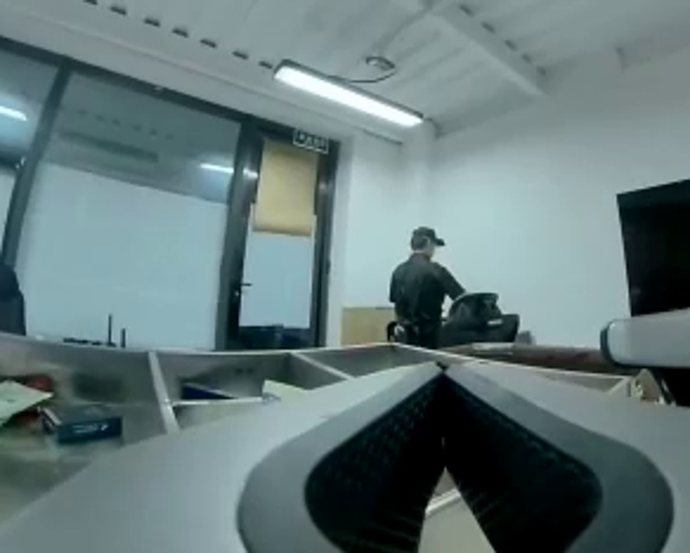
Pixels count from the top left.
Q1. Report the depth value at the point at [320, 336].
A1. approximately 11.9 feet

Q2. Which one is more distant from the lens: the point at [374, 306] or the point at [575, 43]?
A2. the point at [374, 306]

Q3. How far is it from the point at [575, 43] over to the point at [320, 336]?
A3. approximately 11.3 feet

